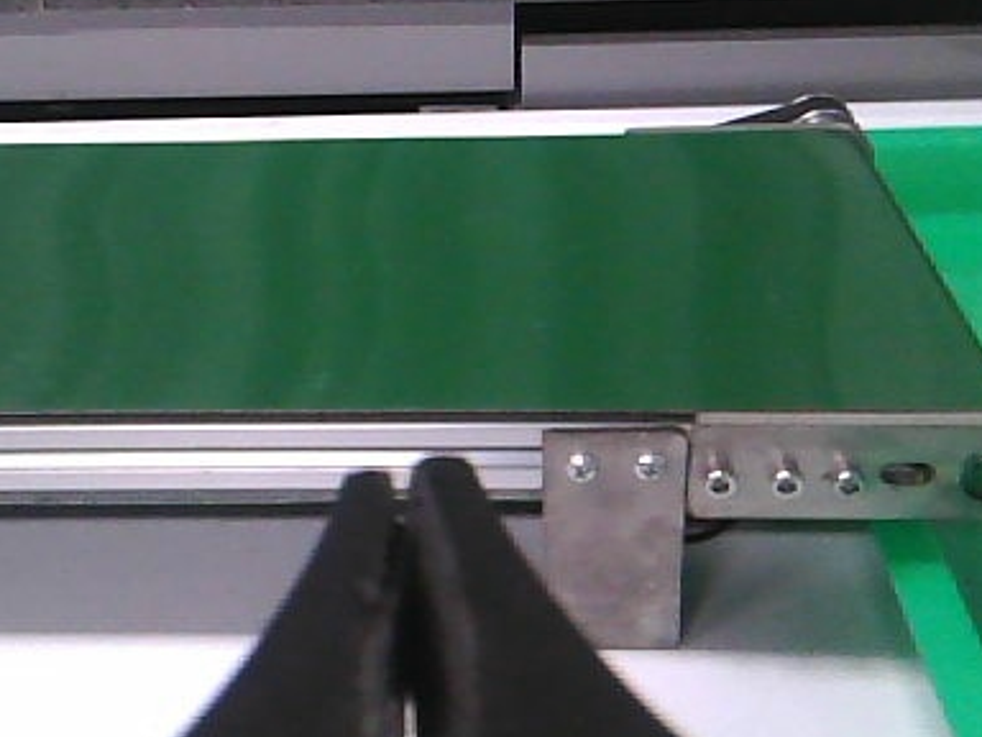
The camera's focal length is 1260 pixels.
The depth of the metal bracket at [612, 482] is 29.7 cm.
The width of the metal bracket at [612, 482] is 3.2 cm.
